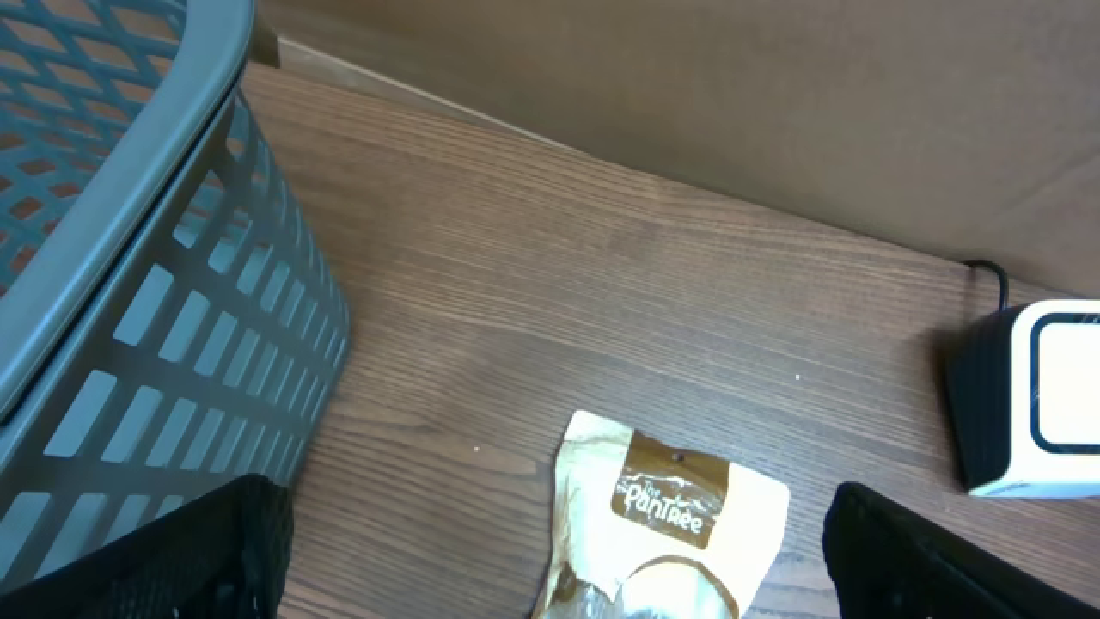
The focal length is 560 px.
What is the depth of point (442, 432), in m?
0.397
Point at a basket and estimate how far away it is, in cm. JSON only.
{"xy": [174, 308], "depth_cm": 18.6}
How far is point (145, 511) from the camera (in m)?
0.203
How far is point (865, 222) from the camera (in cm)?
45.4
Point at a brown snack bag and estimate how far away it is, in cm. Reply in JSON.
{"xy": [671, 516], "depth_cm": 35.7}
